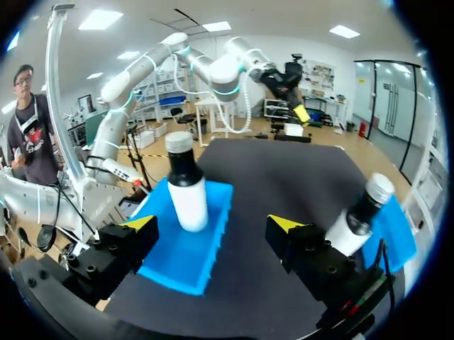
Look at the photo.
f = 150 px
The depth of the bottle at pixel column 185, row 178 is twenty-two centimetres.
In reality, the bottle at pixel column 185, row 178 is six centimetres wide.
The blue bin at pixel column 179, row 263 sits twenty-three centimetres from the camera.
